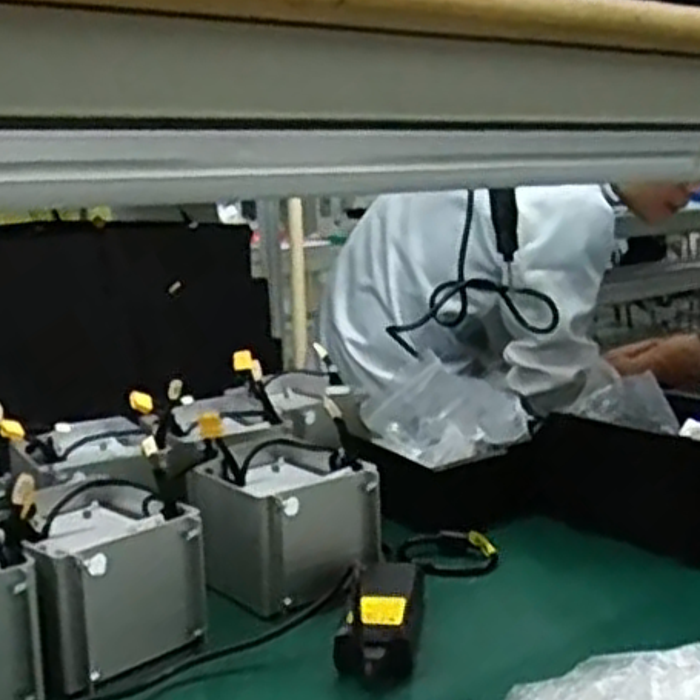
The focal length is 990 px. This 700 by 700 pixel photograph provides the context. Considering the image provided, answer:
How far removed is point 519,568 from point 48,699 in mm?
420

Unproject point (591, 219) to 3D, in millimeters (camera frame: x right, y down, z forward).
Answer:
(329, -178, 1351)

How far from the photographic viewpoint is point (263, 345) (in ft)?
5.974

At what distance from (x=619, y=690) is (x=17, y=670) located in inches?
15.95

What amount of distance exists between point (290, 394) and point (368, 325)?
0.306 meters

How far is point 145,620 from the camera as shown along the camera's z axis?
0.743 metres

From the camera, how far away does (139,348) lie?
151.1cm

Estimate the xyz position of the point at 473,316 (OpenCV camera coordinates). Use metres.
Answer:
(0.182, -0.050, 1.463)

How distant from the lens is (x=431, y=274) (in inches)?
57.32

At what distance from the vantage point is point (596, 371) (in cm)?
142.0

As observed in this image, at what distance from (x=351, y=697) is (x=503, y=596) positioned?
8.66 inches

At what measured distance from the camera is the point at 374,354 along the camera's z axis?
1.501m

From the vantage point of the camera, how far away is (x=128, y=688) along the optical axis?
0.714 metres

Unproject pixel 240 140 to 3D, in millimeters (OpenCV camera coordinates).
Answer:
(-46, -89, 422)

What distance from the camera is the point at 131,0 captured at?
0.373m

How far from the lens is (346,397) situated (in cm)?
115.5
